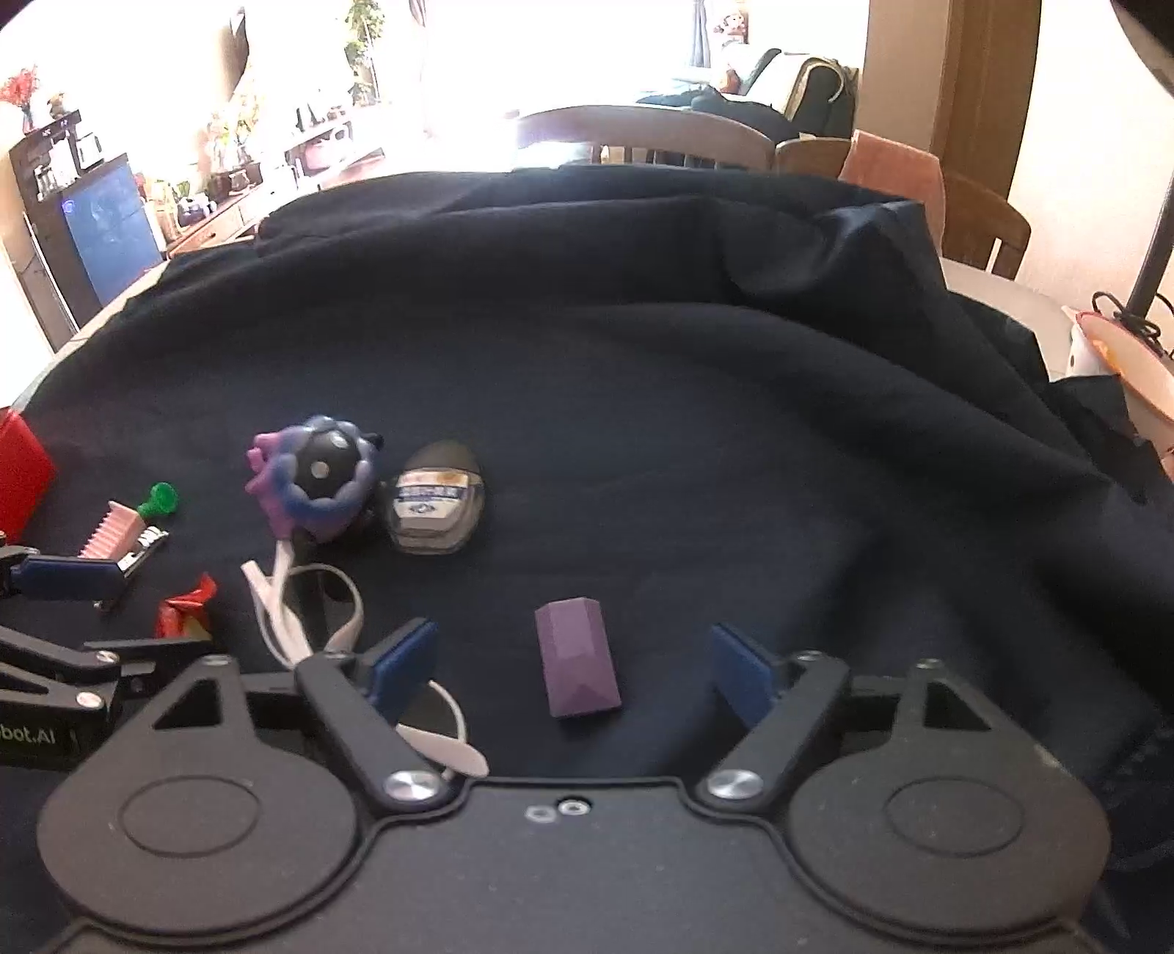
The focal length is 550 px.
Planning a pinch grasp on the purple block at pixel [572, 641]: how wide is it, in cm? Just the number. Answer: 2
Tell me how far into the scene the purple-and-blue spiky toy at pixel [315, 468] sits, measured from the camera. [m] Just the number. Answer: 0.18
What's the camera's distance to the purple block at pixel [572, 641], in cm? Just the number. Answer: 17
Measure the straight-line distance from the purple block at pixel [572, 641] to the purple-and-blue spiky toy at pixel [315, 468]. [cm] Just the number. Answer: 11
